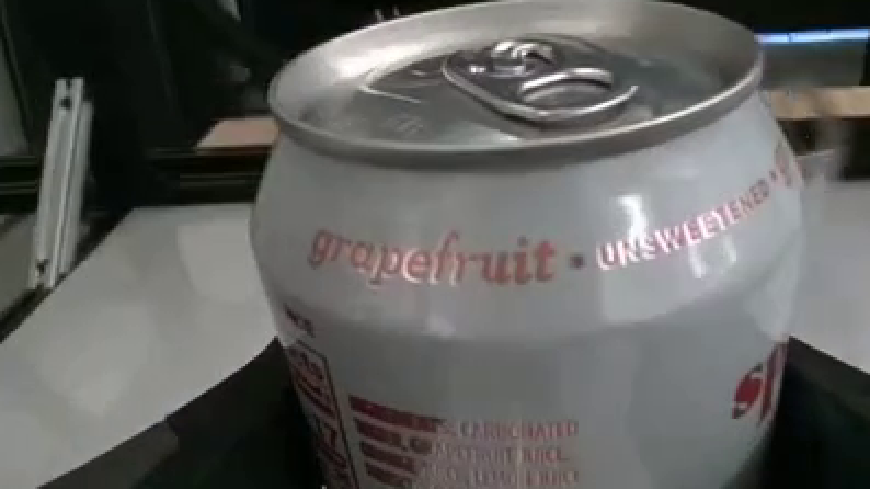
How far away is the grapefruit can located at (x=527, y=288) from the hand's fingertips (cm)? 4.5 centimetres
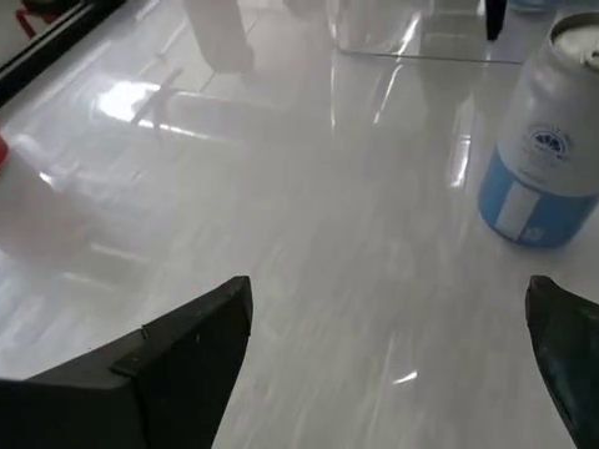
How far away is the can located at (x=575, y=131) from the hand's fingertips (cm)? 12.9 centimetres
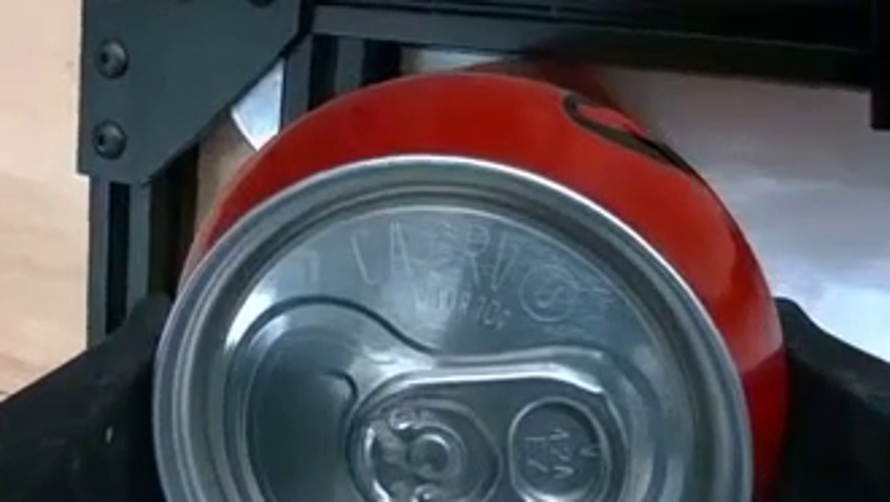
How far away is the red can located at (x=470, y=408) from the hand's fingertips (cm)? 2.7 centimetres
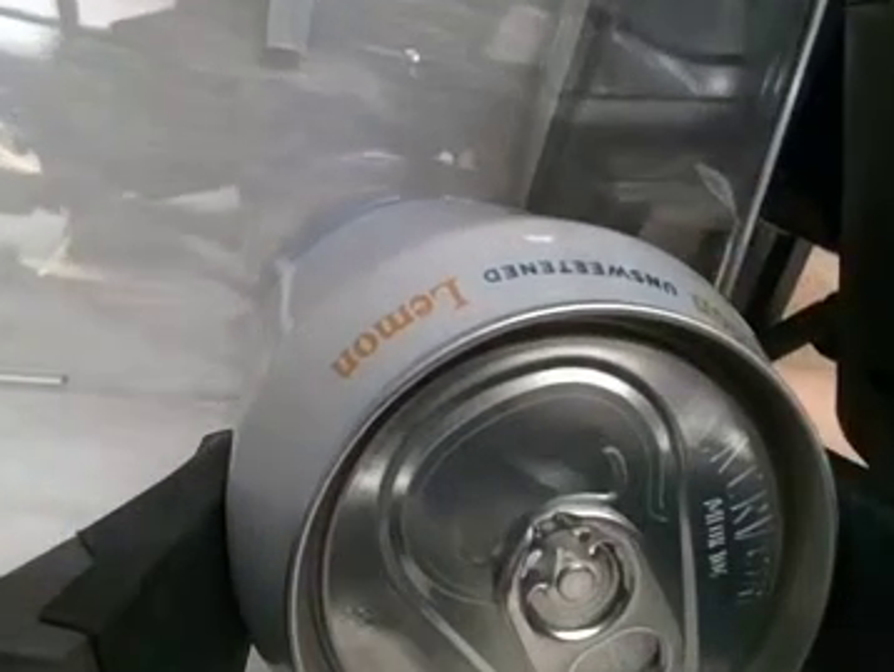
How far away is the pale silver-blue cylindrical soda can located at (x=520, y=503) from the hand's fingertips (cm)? 2.8 centimetres
